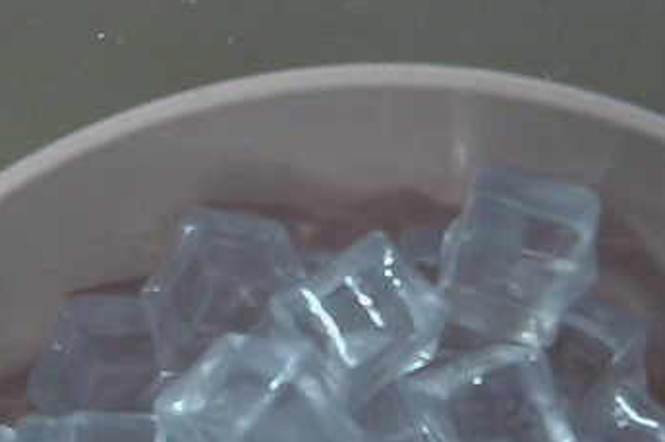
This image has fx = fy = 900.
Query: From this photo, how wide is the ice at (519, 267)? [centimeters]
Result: About 2.6 centimetres across.
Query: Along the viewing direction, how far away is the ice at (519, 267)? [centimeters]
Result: Around 15.0 centimetres.
